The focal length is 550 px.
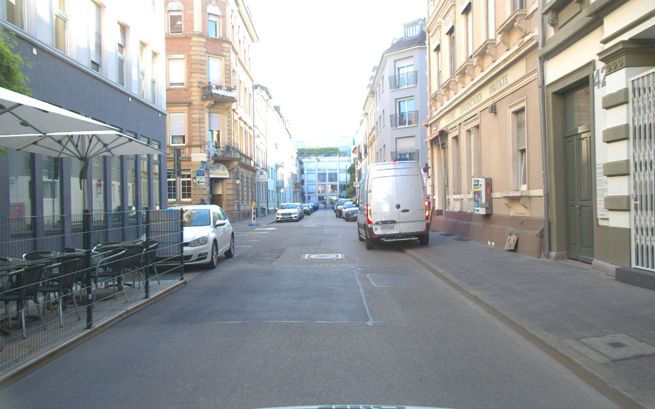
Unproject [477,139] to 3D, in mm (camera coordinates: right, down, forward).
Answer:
(4817, -1958, 18314)

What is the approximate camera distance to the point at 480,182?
16.4 m

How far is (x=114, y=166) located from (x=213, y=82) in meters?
21.8

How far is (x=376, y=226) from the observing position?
1700 centimetres

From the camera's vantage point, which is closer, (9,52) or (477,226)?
(9,52)

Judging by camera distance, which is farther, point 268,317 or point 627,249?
point 627,249

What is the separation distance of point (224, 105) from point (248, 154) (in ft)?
32.0

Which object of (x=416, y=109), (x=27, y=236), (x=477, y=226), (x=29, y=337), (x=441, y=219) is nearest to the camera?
(x=29, y=337)

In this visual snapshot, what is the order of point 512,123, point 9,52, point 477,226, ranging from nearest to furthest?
point 9,52 → point 512,123 → point 477,226

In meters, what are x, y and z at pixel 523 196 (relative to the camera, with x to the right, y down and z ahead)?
(4.62, -0.10, 13.36)

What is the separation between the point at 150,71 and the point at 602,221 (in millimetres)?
18182

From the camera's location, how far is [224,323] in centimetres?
678

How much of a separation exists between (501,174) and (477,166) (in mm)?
2972

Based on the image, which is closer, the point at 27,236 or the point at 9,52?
the point at 9,52

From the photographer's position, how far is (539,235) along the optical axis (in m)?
12.2

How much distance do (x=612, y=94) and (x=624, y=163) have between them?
1102 mm

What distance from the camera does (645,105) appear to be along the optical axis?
830 centimetres

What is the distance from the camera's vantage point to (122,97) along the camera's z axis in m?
19.1

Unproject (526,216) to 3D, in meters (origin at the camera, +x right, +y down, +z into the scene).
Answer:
(4.74, 0.37, 13.44)

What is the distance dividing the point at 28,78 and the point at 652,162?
37.0 feet

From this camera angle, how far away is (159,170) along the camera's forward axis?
23.3 m

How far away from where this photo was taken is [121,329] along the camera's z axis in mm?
6748

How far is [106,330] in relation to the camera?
6.60m
